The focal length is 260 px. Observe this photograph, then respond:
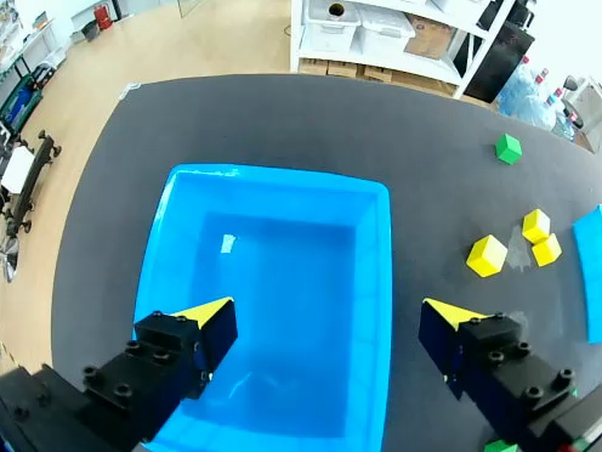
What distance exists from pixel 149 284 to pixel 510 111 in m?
2.057

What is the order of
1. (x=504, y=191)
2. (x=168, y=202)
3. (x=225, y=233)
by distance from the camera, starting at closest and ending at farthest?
(x=168, y=202), (x=225, y=233), (x=504, y=191)

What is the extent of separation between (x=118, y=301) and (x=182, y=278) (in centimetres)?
10.0

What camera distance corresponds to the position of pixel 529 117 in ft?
3.446

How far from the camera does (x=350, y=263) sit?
232 millimetres

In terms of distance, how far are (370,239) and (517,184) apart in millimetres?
286

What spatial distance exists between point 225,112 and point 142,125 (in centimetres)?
12.8

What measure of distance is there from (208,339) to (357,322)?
150 mm

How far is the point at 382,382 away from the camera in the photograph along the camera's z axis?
0.450 ft

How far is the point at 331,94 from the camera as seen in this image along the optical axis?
1.020 ft

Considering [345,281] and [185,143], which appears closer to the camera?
[345,281]

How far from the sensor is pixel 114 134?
288 millimetres

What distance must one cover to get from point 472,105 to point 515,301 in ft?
1.064

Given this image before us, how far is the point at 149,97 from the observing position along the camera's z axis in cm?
31.0

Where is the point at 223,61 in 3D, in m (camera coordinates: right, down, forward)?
(-0.544, -1.074, 1.391)

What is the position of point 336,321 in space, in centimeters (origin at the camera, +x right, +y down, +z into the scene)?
(3.0, 8.5, 21.4)

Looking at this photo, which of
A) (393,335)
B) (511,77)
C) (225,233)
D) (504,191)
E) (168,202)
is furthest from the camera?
(511,77)

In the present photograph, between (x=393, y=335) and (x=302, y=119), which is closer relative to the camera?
(x=393, y=335)

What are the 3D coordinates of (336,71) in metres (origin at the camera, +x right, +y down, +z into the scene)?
(0.199, -0.935, 1.333)

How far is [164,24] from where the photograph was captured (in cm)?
165.6

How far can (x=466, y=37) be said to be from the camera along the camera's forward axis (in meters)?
1.146

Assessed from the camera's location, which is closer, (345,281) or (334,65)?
(345,281)

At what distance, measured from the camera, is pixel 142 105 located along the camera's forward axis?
305mm
